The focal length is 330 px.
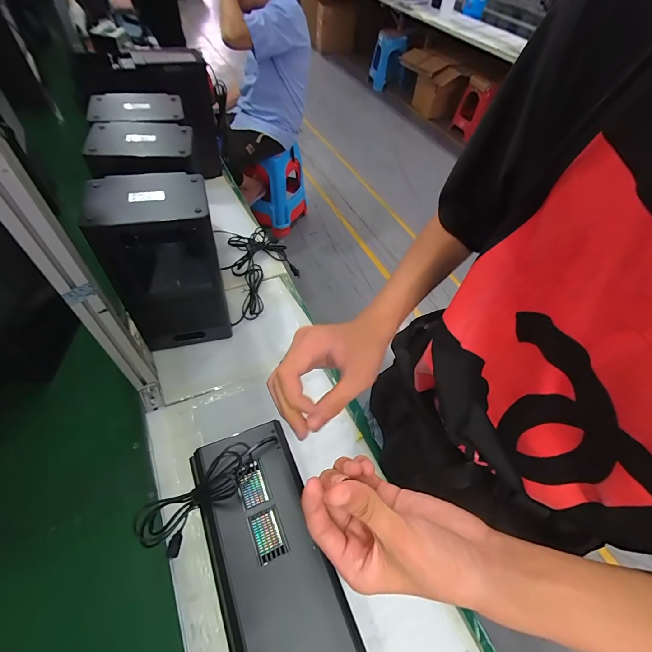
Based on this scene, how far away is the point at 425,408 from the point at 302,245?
5.803ft

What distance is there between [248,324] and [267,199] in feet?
5.170

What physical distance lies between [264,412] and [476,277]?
21.57 inches

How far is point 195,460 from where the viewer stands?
19.57 inches

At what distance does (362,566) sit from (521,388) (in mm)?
184

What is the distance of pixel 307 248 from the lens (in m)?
2.074

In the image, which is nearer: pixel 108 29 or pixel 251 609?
pixel 251 609

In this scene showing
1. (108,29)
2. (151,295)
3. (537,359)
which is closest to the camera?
(537,359)

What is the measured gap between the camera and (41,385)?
0.621m

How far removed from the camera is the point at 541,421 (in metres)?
0.265

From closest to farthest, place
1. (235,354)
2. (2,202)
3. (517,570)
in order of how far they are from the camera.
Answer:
(517,570)
(2,202)
(235,354)

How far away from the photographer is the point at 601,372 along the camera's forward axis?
0.682ft

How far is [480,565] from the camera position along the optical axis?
21.7 cm

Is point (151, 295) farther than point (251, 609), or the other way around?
point (151, 295)

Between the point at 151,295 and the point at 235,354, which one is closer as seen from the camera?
the point at 151,295

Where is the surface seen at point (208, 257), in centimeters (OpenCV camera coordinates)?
(-22.1, -12.8, 62.9)

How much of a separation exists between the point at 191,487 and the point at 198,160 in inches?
43.13

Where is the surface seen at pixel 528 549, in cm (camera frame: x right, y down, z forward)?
(14.5, 16.0, 23.9)

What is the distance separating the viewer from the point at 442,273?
415 millimetres

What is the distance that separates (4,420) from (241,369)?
1.370 ft

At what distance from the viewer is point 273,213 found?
212.6 centimetres

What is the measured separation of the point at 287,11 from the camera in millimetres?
1422

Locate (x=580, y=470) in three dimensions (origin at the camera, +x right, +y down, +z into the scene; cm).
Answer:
(18.9, 10.8, 24.9)
